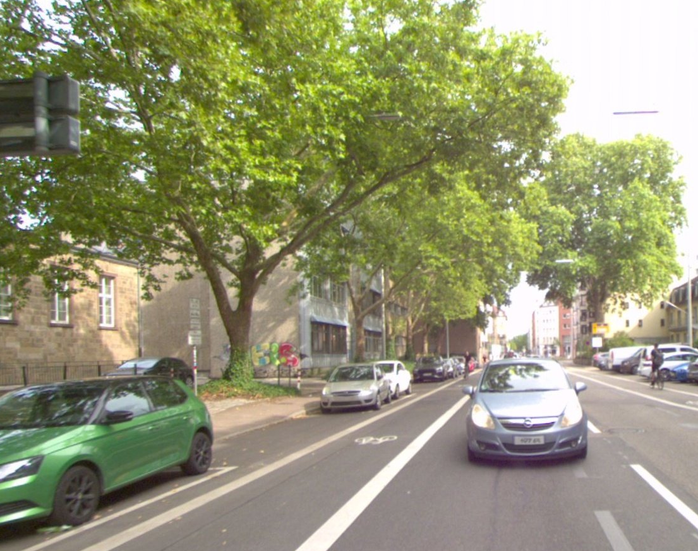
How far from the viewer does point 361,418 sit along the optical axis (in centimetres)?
1622

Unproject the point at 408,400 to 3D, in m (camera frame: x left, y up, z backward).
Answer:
(-2.35, -4.65, -21.35)

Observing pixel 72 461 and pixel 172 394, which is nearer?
pixel 72 461

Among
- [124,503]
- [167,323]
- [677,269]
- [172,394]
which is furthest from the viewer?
[677,269]

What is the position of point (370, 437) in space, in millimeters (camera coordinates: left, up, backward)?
(-519, -3348, -11893)

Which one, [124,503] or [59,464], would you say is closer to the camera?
[59,464]

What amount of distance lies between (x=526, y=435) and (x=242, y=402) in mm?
14192

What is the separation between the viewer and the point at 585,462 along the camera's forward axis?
7421mm

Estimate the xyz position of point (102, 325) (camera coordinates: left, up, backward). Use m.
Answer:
(13.49, -3.23, -38.58)

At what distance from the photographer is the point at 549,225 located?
62274 mm

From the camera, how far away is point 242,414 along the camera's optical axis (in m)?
17.5

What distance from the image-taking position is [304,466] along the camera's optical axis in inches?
360

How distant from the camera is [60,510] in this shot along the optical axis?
6.26 meters

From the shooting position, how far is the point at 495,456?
6.92 metres

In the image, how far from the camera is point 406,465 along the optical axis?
27.7 ft

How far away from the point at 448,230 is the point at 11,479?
3067 centimetres

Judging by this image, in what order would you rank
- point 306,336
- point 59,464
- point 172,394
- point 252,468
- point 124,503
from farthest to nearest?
1. point 306,336
2. point 252,468
3. point 172,394
4. point 124,503
5. point 59,464

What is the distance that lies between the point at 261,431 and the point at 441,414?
452 cm

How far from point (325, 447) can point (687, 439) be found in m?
6.68

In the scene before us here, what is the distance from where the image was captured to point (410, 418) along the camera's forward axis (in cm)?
1509

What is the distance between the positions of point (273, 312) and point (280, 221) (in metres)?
17.3

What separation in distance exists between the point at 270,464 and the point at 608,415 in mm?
8041

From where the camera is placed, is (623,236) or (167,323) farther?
(623,236)
